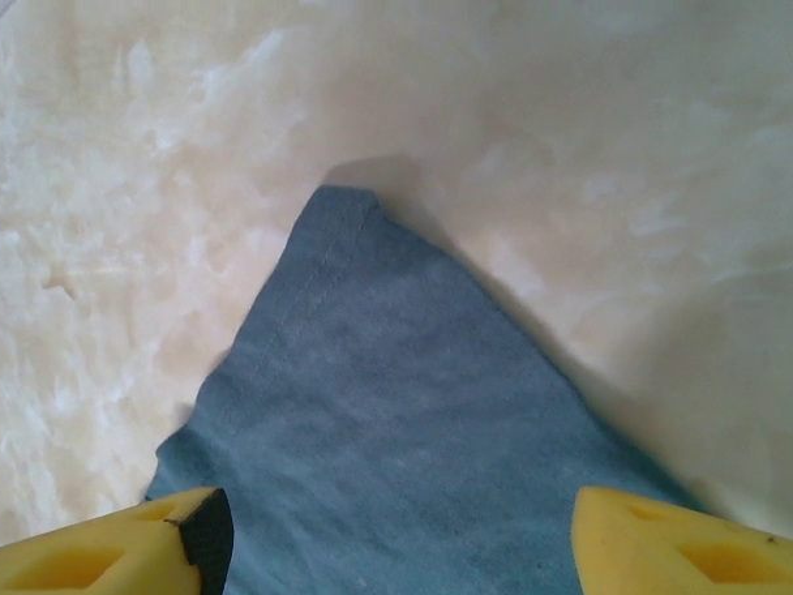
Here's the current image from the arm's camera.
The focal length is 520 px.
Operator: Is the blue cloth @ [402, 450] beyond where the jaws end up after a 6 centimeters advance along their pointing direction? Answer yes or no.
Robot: no
